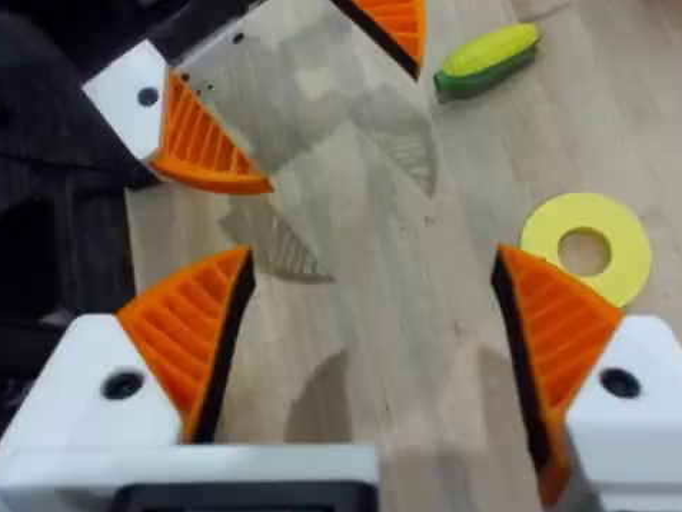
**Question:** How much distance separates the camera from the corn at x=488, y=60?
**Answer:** about 39.6 cm

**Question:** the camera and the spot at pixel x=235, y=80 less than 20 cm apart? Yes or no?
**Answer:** no

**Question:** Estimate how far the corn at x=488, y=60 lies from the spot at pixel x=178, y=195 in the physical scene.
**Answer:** about 27.4 cm

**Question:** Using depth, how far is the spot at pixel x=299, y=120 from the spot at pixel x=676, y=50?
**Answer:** about 31.0 cm

